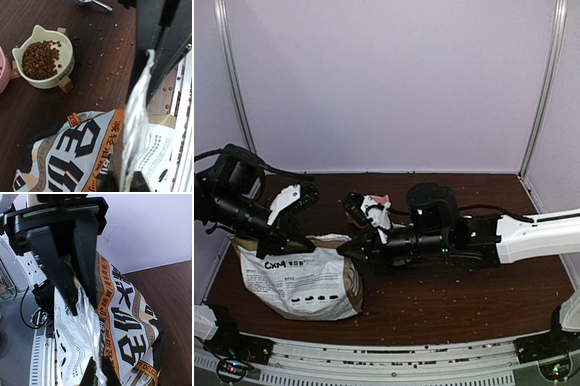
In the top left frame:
Operator: How far off is the bag at 70,166 from the hand's fingertips?
[A] 0.145 m [B] 0.101 m [C] 0.071 m
Robot: C
